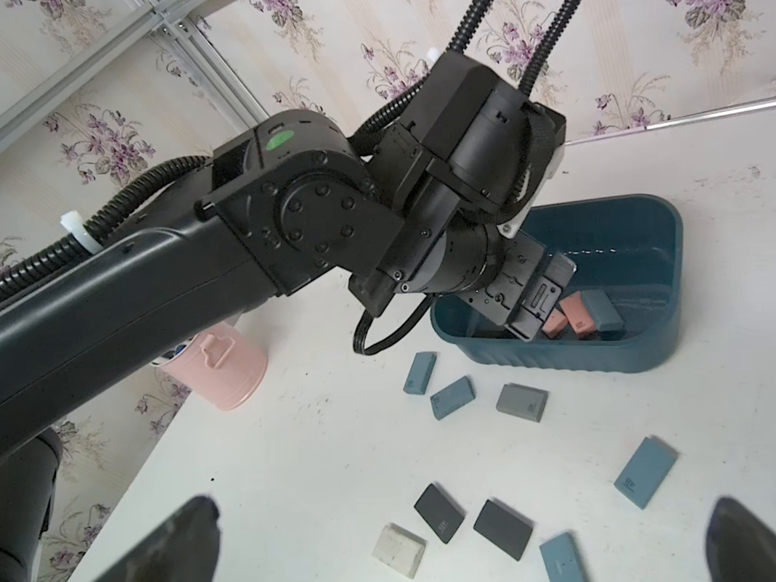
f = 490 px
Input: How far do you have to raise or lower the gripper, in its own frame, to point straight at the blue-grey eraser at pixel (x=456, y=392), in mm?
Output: The gripper's vertical error to the blue-grey eraser at pixel (x=456, y=392), expressed in its own frame, is 263 mm down.
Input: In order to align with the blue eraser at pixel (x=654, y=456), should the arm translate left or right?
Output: Going by the photo, right.
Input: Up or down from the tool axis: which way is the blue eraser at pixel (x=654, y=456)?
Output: In the gripper's own frame, pointing straight at the blue eraser at pixel (x=654, y=456) requires the gripper to move down.
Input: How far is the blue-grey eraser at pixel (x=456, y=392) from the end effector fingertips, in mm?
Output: My estimate: 419 mm.
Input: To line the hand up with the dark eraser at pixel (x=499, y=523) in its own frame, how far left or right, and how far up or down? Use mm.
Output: The alignment correction needed for the dark eraser at pixel (x=499, y=523) in the gripper frame is 36 mm right and 283 mm down.
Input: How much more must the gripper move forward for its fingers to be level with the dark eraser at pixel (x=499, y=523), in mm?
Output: 204 mm or so.
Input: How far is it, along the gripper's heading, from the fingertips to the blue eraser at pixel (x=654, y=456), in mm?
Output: The blue eraser at pixel (x=654, y=456) is 210 mm ahead.
